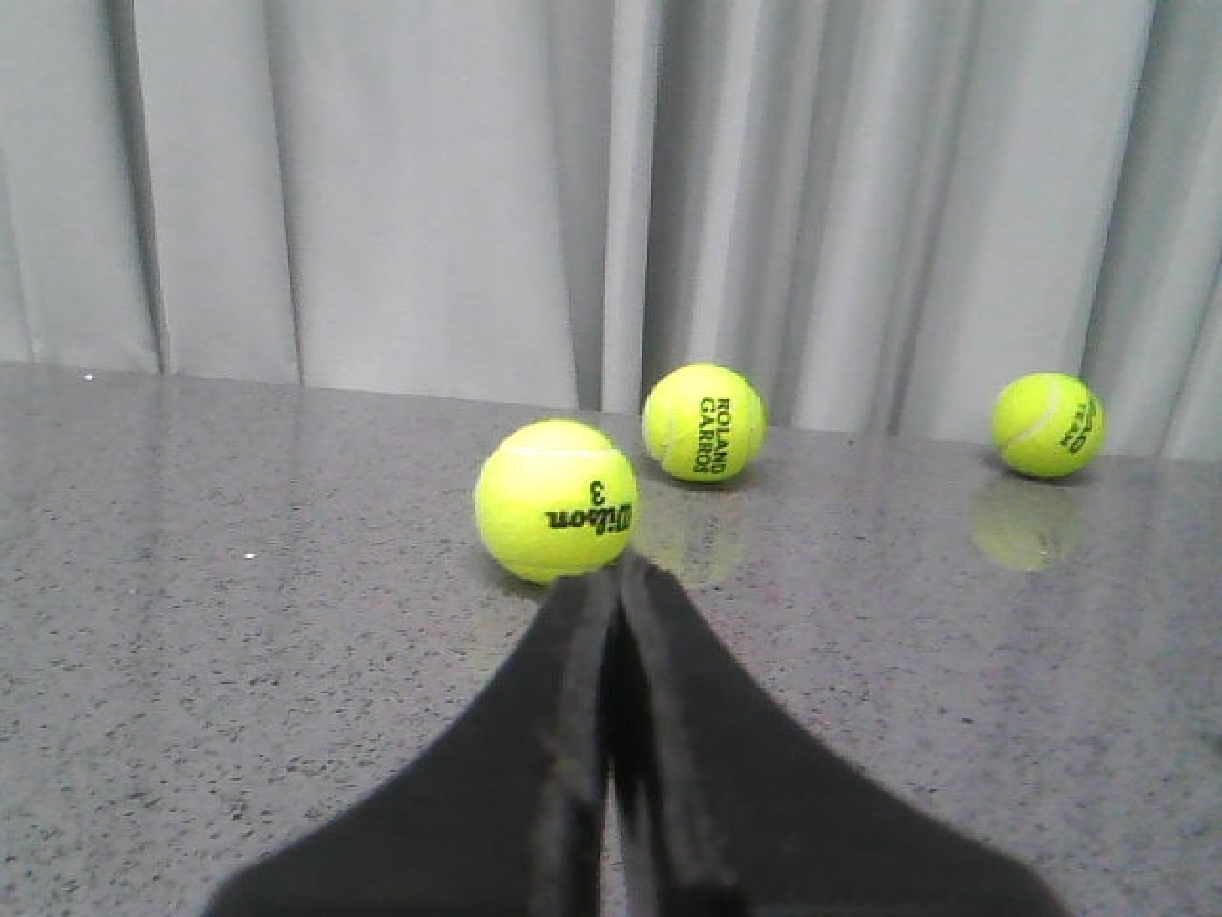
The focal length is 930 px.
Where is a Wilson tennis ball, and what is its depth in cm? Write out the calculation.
Pixel: (554, 488)
Edges: (478, 521), (634, 476)
Apparent size = √((634 - 478)² + (521 - 476)²) = 162 px
True size ≈ 6.7 cm
Distance = focal length · true size / apparent size = 930 · 6.7 / 162 = 38.5 cm
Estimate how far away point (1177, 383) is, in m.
0.662
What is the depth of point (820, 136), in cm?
62.3
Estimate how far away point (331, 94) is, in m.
0.611
